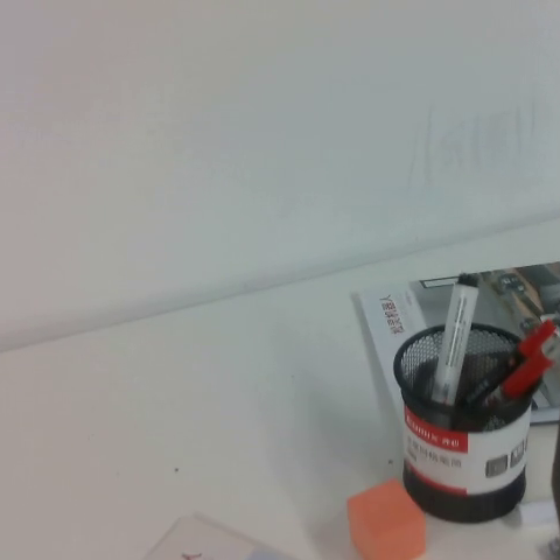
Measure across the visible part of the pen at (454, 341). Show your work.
Actual size ≈ 8.3 cm
Endpoints: (442, 403), (468, 274)
Size in pixels = sqrt((468 - 442)^2 + (403 - 274)^2) = 132 px
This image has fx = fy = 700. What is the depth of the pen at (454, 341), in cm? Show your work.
Depth = focal length * actual size / size in pixels = 700 * 8.3 / 132 = 44.0 cm
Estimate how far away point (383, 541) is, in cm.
43.2
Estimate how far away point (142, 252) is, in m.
0.678
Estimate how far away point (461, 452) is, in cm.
43.3
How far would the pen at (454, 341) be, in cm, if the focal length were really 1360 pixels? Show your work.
Depth = focal length * actual size / size in pixels = 1360 * 8.3 / 132 = 85.5 cm
